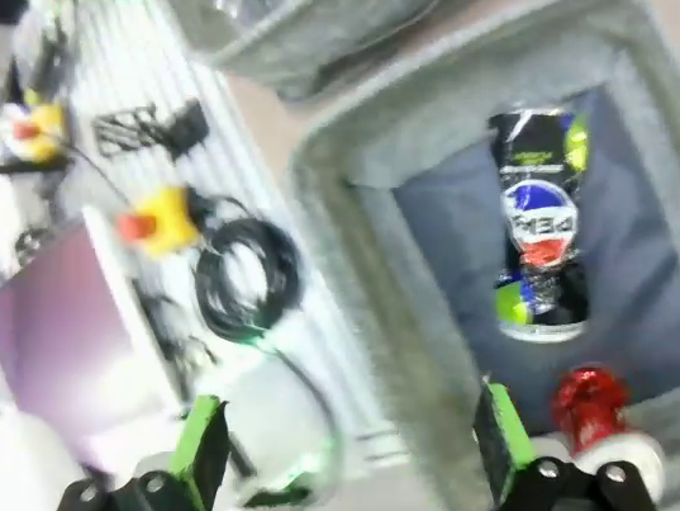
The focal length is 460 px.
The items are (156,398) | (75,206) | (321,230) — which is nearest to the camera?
(321,230)

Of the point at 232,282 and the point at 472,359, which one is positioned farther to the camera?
the point at 232,282

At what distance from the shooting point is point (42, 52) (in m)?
0.65

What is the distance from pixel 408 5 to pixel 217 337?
1.570ft

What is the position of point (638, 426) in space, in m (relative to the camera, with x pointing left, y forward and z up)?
(-0.201, 0.246, -0.112)

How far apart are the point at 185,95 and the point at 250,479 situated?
483 millimetres

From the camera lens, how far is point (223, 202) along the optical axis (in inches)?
22.56

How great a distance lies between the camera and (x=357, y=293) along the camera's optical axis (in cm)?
26.1

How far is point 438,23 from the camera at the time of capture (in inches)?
11.28

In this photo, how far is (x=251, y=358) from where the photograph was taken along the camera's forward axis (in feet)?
1.80

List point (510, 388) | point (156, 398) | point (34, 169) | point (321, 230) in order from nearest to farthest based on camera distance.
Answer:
point (321, 230), point (510, 388), point (34, 169), point (156, 398)

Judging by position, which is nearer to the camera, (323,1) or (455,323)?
(323,1)

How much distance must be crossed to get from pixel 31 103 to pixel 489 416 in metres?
0.93

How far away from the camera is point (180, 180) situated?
600 millimetres

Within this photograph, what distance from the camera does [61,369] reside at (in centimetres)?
63.6

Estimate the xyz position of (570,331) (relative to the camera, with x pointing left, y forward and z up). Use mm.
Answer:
(-129, 233, -41)

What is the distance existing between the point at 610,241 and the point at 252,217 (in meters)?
0.41

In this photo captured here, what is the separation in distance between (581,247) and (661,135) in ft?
0.29

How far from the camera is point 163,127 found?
1.963 feet

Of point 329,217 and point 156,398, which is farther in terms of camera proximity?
point 156,398

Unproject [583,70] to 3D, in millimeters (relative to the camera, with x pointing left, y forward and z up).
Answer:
(-147, 238, 114)

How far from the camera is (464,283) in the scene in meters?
0.30

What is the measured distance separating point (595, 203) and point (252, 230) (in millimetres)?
390
